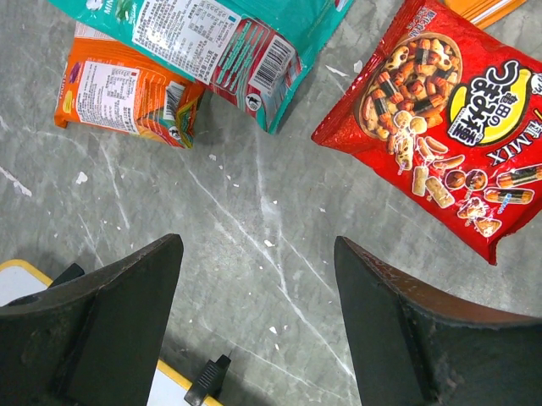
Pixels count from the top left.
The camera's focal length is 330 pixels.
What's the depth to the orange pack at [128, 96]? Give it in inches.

9.4 in

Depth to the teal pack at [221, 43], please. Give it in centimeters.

21.6 cm

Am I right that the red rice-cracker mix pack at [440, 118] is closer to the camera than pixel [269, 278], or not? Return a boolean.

True

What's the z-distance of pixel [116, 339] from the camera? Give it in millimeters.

89 mm

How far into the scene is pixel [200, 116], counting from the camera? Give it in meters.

0.271 m

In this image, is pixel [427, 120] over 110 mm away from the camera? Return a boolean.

True

